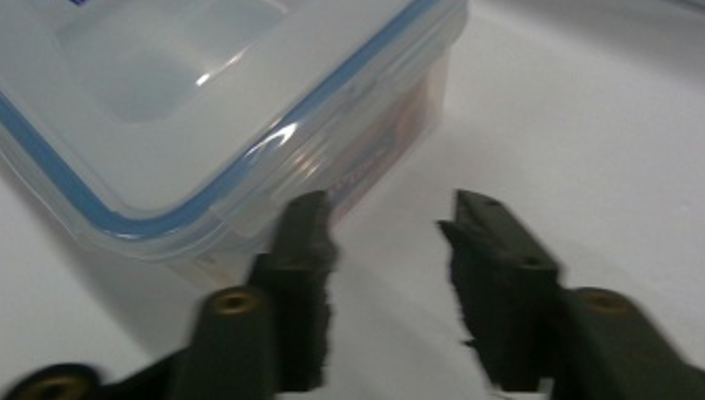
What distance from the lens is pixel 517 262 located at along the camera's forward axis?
0.073 meters

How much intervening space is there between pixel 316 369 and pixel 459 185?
0.105 m

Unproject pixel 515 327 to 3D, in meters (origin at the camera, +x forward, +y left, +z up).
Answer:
(0.074, -0.027, -0.021)

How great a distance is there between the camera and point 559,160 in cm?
16.6

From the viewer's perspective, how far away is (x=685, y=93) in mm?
173

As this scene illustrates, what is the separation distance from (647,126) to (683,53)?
0.137ft

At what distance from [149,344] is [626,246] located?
0.527ft

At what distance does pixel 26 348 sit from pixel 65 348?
0.58 inches

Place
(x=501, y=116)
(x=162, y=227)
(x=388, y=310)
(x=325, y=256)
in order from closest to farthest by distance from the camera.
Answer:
(x=325, y=256)
(x=162, y=227)
(x=388, y=310)
(x=501, y=116)

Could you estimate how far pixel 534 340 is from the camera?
0.075 m

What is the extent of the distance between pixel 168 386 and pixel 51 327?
4.81 inches

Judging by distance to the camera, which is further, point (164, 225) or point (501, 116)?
point (501, 116)

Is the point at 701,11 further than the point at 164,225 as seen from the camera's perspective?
Yes

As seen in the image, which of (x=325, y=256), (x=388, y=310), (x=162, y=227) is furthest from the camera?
(x=388, y=310)

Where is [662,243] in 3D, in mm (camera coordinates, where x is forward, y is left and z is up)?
(147, -101, -14)

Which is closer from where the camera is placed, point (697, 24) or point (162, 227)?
point (162, 227)

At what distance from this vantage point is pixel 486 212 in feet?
0.297

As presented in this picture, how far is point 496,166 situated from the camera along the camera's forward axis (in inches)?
6.61

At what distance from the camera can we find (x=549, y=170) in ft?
0.541

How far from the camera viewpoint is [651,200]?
0.507 feet

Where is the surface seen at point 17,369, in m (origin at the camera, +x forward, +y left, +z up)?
(0.151, 0.112, -0.057)

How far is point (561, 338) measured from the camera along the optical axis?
68mm
